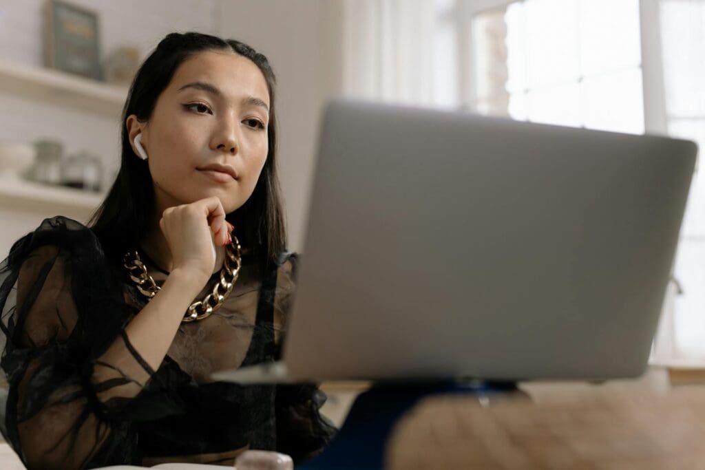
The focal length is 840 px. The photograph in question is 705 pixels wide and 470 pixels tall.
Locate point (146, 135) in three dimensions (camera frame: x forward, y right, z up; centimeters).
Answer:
(155, -38, 18)

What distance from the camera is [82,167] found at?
11.1 ft

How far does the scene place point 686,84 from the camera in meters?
2.62

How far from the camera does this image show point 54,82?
3.29 m

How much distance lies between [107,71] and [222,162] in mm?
2394

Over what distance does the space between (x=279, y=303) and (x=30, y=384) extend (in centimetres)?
51

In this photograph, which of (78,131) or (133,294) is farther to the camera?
(78,131)

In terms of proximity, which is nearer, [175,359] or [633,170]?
[633,170]

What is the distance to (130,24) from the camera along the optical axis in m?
3.77

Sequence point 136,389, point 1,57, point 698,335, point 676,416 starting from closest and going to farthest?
point 676,416
point 136,389
point 698,335
point 1,57

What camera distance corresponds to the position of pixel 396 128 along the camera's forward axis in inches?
28.5

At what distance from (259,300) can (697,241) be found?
1590 mm

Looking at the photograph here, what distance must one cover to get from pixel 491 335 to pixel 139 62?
10.4ft

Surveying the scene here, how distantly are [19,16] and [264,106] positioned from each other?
89.0 inches

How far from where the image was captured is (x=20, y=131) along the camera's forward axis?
3338 mm

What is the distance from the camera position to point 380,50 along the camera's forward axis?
327cm

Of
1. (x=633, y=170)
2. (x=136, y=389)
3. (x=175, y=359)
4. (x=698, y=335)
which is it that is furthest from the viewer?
(x=698, y=335)

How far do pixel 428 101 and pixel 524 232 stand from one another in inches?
98.3

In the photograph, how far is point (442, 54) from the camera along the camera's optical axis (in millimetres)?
3361

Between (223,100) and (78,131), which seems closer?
(223,100)

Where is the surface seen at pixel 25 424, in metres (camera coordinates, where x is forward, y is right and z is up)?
(1.19, -0.46, -0.27)

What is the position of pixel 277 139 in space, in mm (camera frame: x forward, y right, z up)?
(1703, -152, 193)

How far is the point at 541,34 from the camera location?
3.18m
